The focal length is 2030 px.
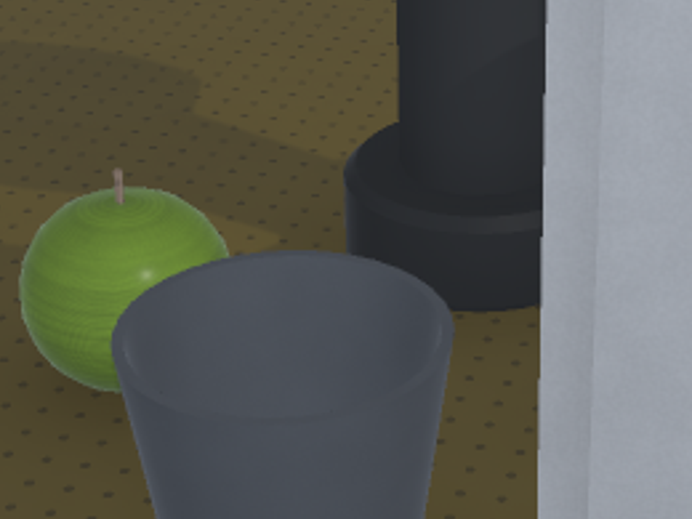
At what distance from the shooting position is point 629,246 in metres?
0.283

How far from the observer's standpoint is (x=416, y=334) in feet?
1.662

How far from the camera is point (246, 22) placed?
2.913ft

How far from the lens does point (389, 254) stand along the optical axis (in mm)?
660

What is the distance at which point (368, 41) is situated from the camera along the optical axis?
86.6 cm

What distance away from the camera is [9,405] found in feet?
2.037
